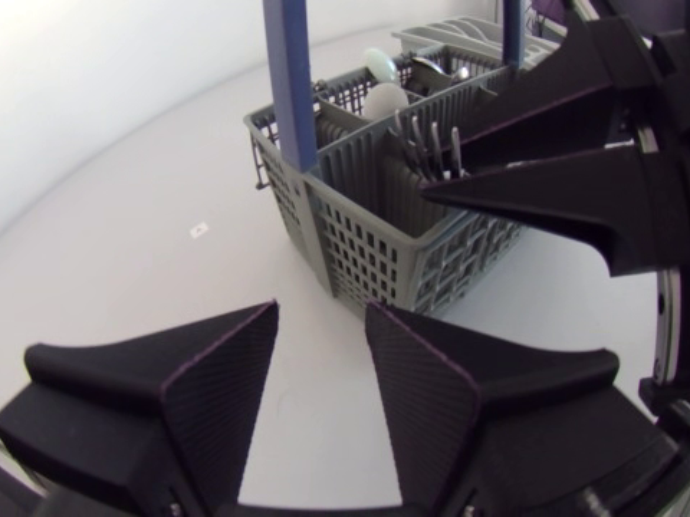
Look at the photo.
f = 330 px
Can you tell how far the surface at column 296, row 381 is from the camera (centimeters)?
around 20.4 cm
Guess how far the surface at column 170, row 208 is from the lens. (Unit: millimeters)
around 326 mm
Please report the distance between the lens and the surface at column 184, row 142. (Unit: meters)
around 0.416 m
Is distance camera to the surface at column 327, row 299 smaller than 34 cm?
yep
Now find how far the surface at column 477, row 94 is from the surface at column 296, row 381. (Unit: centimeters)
around 24.2 cm
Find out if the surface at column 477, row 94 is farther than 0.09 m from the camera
yep
